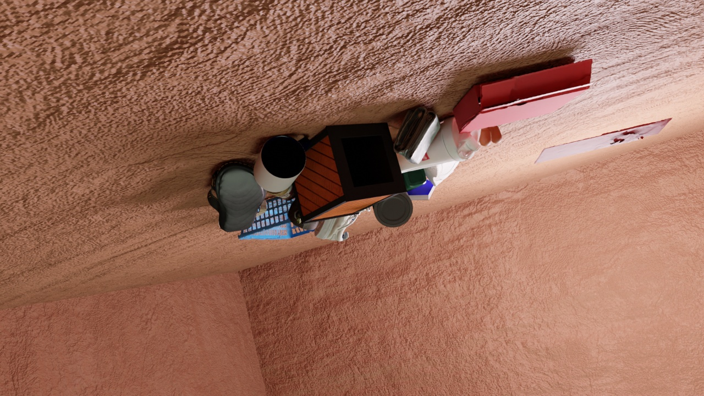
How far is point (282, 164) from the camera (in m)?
0.875
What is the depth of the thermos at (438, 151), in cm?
109.0
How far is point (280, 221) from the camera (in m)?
1.470
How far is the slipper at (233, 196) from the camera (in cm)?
105.7
